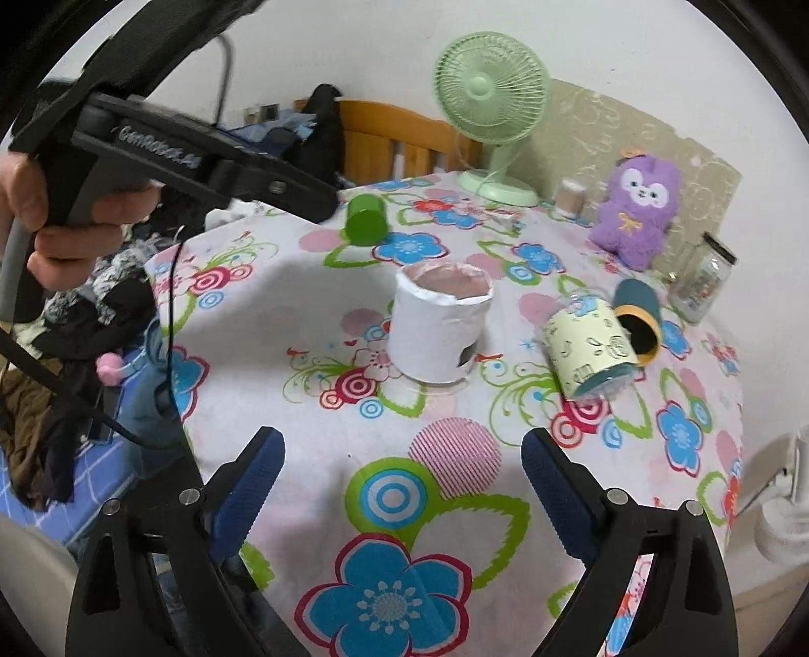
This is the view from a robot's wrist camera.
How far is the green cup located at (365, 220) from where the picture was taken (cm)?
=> Its depth is about 32.8 centimetres.
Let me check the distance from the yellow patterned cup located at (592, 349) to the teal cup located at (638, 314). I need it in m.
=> Roughly 0.102 metres.
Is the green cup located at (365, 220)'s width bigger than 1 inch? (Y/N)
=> Y.
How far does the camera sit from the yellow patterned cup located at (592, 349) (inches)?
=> Its depth is about 7.5 inches.
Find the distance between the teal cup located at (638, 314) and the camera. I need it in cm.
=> 23.1 centimetres from the camera.
